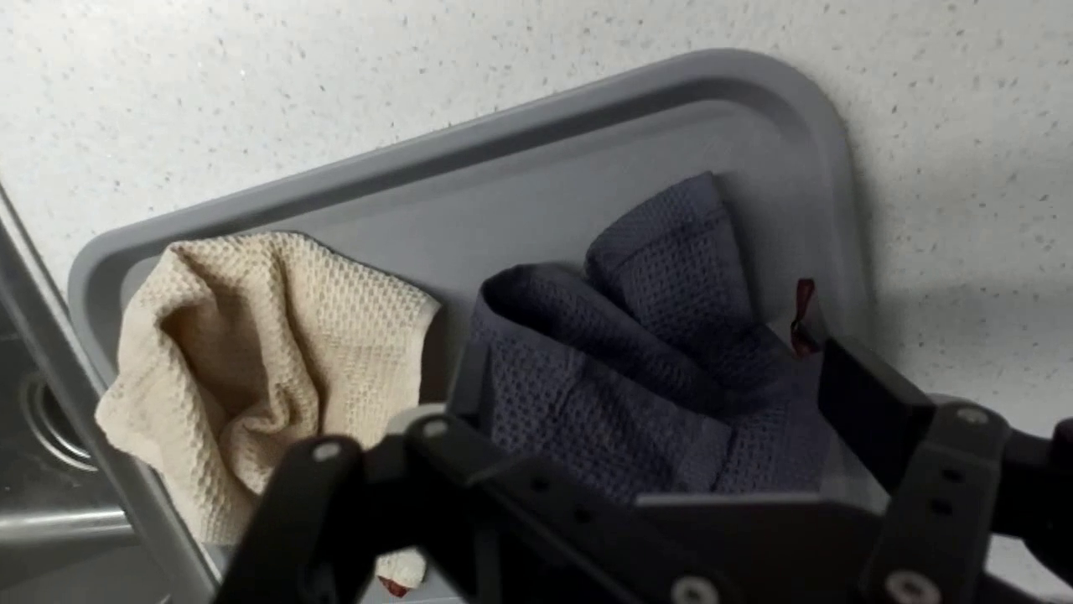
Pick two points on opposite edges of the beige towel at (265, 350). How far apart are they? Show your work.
True size ≈ 16.0 cm
Edges: (141, 462), (363, 263)
Size in the image = √((363 − 141)² + (462 − 263)²) = 298 px
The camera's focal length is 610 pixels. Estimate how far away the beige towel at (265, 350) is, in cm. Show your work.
Distance from the camera = focal length × true size / size in the image = 610 × 16.0 / 298 = 32.8 cm
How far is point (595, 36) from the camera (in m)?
0.263
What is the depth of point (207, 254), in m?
0.314
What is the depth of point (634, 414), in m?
0.260
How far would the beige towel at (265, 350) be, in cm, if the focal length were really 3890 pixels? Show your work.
Distance from the camera = focal length × true size / size in the image = 3890 × 16.0 / 298 = 208.9 cm
